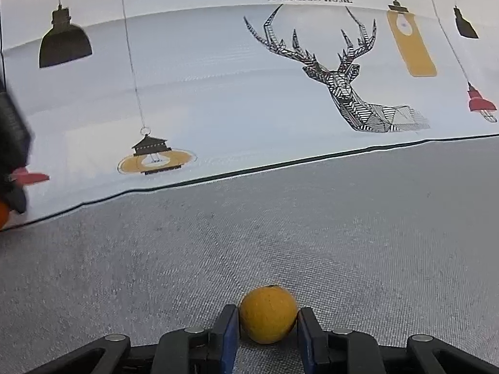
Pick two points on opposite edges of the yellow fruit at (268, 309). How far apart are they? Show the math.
Real size ≈ 2.3 cm
Endpoints: (268, 285), (268, 345)
Size in pixels = 345 - 285 = 60 px
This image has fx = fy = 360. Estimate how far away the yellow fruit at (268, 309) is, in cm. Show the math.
Depth = focal length * real size / size in pixels = 360 * 2.3 / 60 = 13.8 cm
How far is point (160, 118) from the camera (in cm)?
32.8
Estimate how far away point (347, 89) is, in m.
0.395
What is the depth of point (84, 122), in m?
0.306
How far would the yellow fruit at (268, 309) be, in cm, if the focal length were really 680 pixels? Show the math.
Depth = focal length * real size / size in pixels = 680 * 2.3 / 60 = 26.1 cm
